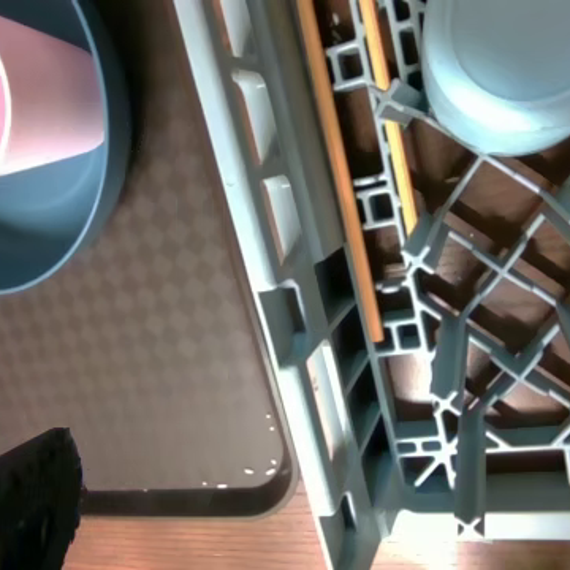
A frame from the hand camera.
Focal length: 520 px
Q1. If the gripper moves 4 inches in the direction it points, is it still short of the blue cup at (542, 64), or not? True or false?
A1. False.

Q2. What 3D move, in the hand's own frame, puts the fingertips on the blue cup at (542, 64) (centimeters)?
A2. Go 5.6 centimeters right, 6.8 centimeters up and 7.2 centimeters forward.

